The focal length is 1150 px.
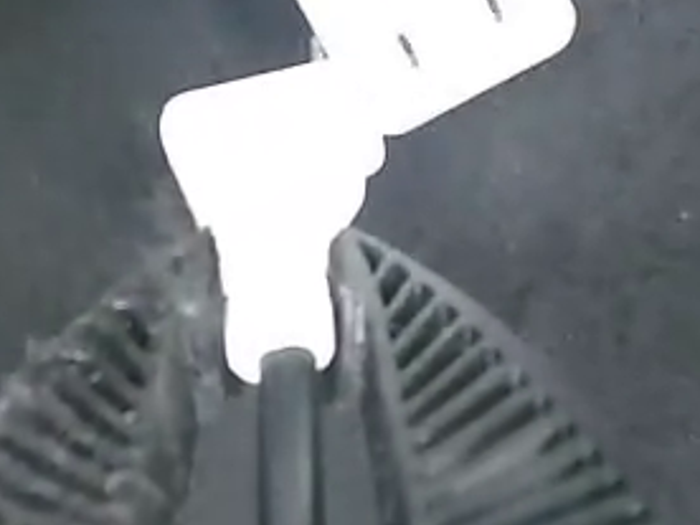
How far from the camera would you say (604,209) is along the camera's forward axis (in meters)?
0.178

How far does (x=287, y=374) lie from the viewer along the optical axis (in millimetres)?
121

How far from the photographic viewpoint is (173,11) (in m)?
0.159

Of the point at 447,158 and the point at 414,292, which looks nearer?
the point at 414,292

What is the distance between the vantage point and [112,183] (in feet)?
0.559

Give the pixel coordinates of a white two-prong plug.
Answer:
[270, 199]

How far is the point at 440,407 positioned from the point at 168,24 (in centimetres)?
8.0

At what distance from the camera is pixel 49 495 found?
9.2 centimetres

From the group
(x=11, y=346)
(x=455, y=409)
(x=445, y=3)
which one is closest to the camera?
(x=455, y=409)

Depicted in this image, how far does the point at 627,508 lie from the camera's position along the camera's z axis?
91mm

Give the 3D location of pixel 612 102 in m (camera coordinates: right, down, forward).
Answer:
(0.039, -0.024, 0.169)

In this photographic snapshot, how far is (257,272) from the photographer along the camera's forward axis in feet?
0.407

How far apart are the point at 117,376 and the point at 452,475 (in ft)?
0.104

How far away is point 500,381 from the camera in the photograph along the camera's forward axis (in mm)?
106

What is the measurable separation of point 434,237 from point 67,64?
2.39 inches

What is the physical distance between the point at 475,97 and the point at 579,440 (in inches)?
3.12

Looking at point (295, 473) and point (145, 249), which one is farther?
point (145, 249)

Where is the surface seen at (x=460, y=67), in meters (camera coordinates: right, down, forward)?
(0.013, -0.022, 0.129)
